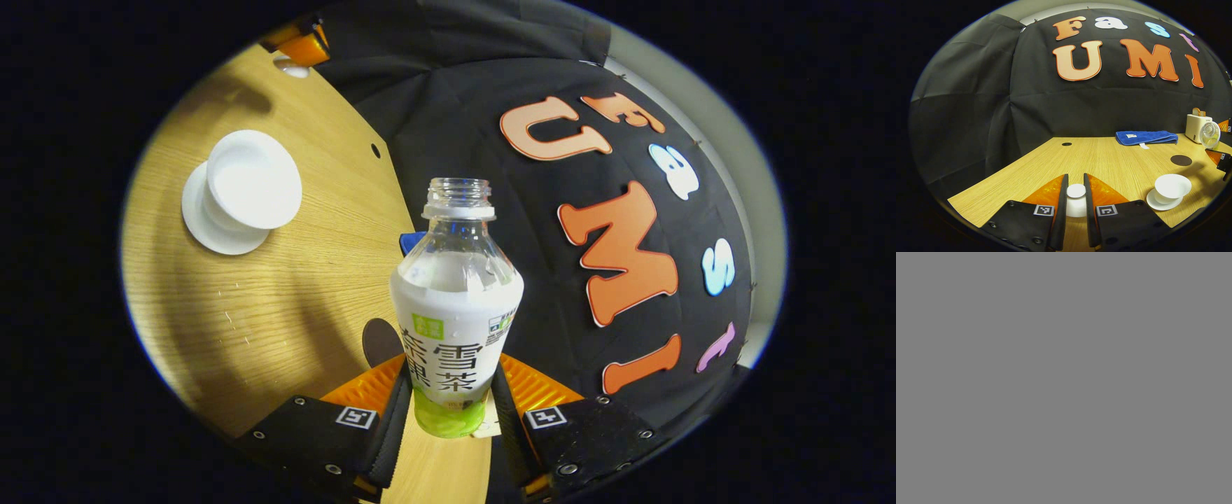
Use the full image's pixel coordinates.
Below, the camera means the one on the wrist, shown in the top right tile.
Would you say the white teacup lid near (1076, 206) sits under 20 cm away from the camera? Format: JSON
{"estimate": true}
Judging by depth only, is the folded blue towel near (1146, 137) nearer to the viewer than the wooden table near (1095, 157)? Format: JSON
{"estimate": false}
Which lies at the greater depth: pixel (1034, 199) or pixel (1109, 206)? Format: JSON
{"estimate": "pixel (1034, 199)"}
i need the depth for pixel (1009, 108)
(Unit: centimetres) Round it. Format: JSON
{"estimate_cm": 62}
